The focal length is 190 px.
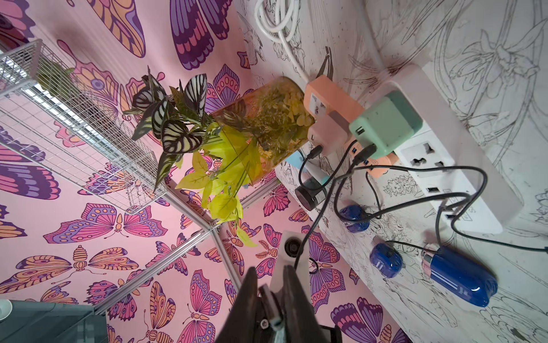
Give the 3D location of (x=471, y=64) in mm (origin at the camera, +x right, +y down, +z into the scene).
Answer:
(157, -74, 149)

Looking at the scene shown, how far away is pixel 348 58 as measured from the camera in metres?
0.240

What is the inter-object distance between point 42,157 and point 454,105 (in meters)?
0.716

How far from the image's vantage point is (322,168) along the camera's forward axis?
1.535ft

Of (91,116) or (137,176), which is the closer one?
(91,116)

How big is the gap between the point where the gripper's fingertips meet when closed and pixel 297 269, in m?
0.135

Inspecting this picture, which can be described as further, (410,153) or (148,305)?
(148,305)

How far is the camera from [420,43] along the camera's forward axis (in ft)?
0.554

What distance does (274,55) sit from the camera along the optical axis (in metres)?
0.381

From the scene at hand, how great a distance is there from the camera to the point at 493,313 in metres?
0.259

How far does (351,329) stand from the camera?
0.672 metres

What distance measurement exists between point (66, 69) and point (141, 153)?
20.9 cm

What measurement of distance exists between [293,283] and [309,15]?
0.975ft

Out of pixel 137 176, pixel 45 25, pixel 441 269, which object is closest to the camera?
pixel 441 269

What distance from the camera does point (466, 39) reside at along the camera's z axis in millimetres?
144

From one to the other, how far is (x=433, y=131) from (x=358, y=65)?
0.113m

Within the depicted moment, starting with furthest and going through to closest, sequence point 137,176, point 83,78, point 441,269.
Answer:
point 137,176 → point 83,78 → point 441,269

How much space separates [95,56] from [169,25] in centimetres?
15.5

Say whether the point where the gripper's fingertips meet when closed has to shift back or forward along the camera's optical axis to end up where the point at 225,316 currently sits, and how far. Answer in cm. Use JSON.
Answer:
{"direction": "back", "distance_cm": 2.9}

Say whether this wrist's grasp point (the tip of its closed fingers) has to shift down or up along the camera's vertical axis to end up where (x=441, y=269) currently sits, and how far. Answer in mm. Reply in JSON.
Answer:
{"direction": "down", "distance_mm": 72}

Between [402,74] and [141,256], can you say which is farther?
[141,256]

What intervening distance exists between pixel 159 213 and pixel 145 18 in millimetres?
573

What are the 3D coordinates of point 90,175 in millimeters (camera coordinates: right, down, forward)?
(-469, 18, 505)

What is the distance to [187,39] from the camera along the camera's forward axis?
1.433ft

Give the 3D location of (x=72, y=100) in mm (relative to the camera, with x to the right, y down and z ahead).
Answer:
(-378, -121, 368)

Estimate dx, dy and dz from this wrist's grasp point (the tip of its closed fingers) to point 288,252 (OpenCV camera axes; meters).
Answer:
(0.022, 0.043, 0.134)

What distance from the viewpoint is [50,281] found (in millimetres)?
633
